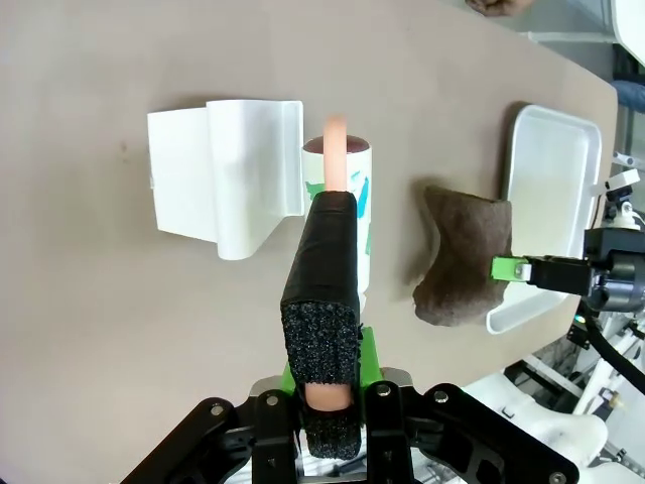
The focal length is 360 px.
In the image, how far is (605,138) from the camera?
584 mm

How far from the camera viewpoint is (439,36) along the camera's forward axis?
1.146ft

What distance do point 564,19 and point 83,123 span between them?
240.8cm

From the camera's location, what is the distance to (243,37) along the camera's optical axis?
0.892 ft

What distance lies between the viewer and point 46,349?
0.285 meters

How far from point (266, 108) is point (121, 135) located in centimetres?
12.7

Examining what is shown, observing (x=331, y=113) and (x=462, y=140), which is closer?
(x=331, y=113)

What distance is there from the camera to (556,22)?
1.460 m

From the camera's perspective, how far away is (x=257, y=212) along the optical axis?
0.265 metres

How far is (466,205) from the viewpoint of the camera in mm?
334

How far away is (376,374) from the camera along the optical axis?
0.118 meters

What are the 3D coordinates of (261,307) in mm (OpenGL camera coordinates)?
(-72, -49, -379)

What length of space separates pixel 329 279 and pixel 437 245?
1.248ft

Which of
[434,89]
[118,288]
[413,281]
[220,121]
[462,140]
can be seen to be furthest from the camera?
[413,281]

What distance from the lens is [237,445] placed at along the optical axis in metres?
0.098

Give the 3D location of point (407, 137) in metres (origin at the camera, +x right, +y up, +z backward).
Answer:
(0.086, 0.136, -0.381)

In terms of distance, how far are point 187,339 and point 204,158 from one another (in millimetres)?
197

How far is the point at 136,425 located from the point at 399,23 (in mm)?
541

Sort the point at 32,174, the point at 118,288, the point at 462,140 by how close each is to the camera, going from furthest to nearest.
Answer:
the point at 462,140 > the point at 118,288 > the point at 32,174

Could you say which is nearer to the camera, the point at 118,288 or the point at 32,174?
the point at 32,174

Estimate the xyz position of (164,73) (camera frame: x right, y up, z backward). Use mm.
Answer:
(-138, 157, -256)

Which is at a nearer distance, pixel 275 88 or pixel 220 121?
pixel 220 121

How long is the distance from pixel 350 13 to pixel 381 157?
156mm
